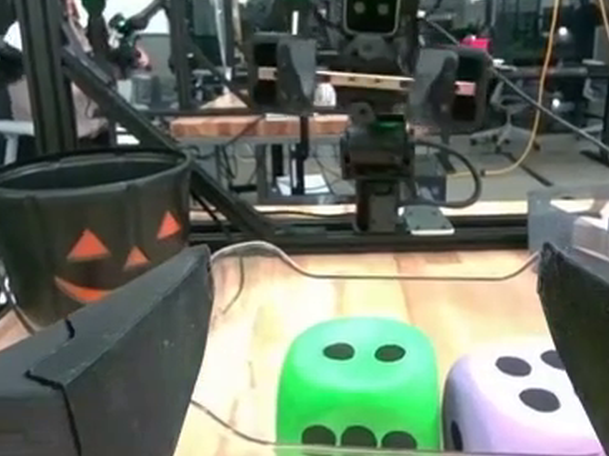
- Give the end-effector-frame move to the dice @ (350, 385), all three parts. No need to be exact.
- left: 4 millimetres, down: 129 millimetres, forward: 115 millimetres
